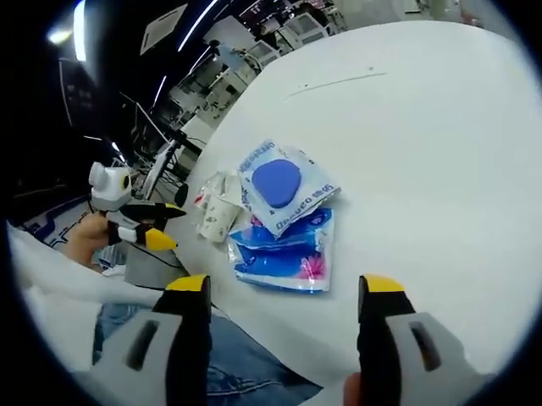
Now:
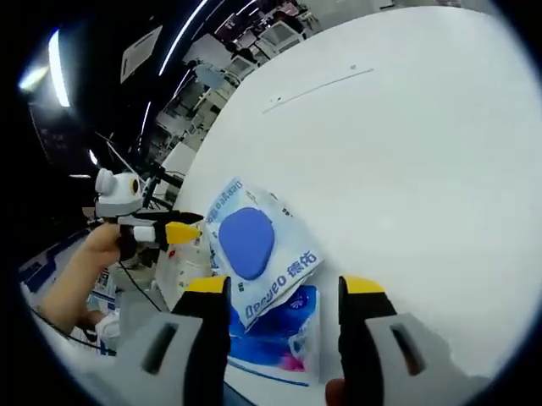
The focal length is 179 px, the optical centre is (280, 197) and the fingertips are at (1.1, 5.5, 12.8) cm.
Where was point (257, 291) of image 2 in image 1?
[285, 213]
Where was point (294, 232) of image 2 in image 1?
[318, 174]
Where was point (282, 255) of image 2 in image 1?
[307, 189]
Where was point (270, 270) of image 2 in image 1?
[297, 199]
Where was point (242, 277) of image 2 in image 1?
[273, 206]
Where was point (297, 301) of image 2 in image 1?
[317, 218]
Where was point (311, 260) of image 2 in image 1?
[330, 189]
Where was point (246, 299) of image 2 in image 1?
[276, 219]
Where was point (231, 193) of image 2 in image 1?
[264, 150]
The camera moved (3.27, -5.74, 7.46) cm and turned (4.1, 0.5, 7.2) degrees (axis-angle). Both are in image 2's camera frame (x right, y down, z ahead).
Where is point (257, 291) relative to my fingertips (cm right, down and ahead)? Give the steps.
In image 1: (285, 213)
Lens distortion: too large to triangulate
Estimated depth ≈ 15.9 cm
Right of the camera ≈ -2.4 cm
Down from the camera ≈ 9.4 cm
Offset = (right, down, depth) - fingertips = (-2.4, 9.4, 15.9) - (1.1, 5.5, 12.8) = (-3.5, 3.9, 3.1) cm
Between the fingers? no
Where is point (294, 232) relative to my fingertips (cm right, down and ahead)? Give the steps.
In image 1: (318, 174)
Lens distortion: small
With the camera's turn undone = (318, 174) rotated by (-4.1, -0.5, -7.2) degrees = (314, 182)
Parallax in y = 182 - 232 = -50 px
Pixels from centre = 182 - 197 = -15 px
Depth = (focal length · move down - pixels from centre · move ahead) / parallax = (179 · (-5.74) - (-15) · 7.46) / (-50) = (-1027.46 - (-111.9)) / (-50) = -915.56 / (-50) = 18.3 cm
Right of the camera = (x - centre x) · depth / focal length = (294 - 280) · 18.3 / 179 = 1.4 cm
Down from the camera = (y - centre y) · depth / focal length = (232 - 197) · 18.3 / 179 = 3.6 cm
Offset = (right, down, depth) - fingertips = (1.4, 3.6, 18.3) - (1.1, 5.5, 12.8) = (0.3, -1.9, 5.5) cm
Between the fingers? no
